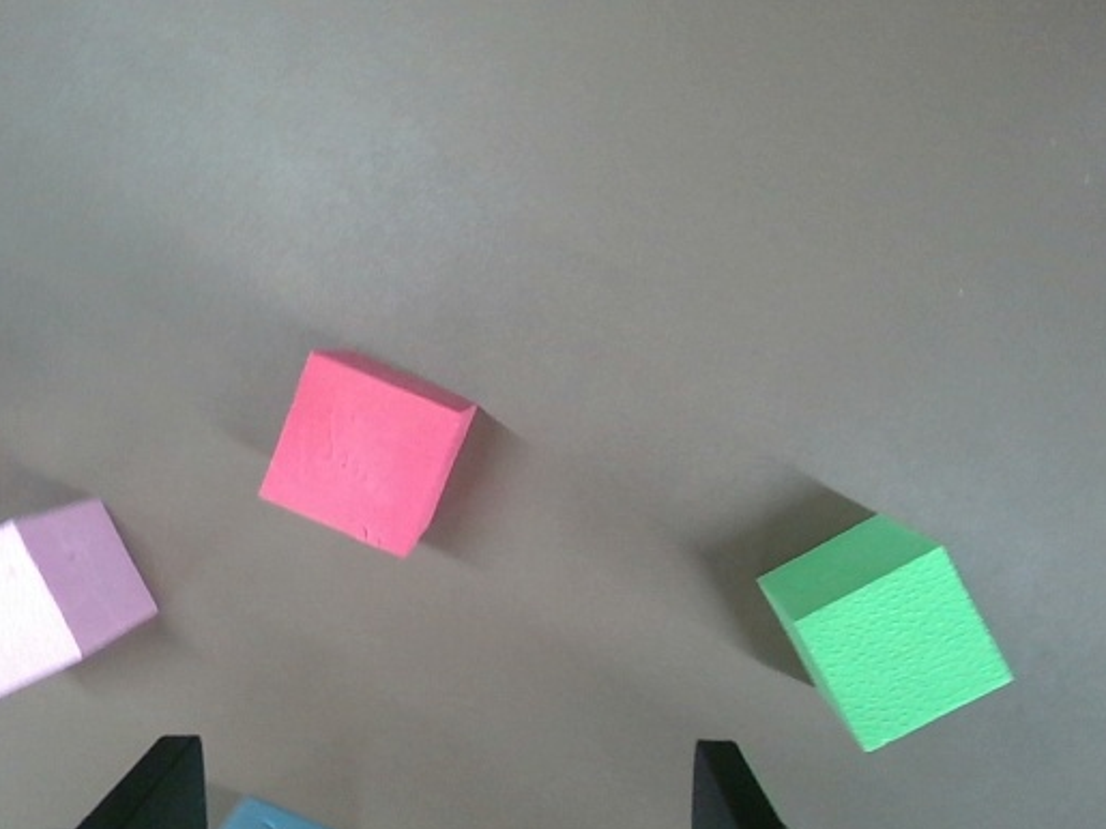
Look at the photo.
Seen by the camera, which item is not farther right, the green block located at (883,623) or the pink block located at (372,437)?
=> the pink block
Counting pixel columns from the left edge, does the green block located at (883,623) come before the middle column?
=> no
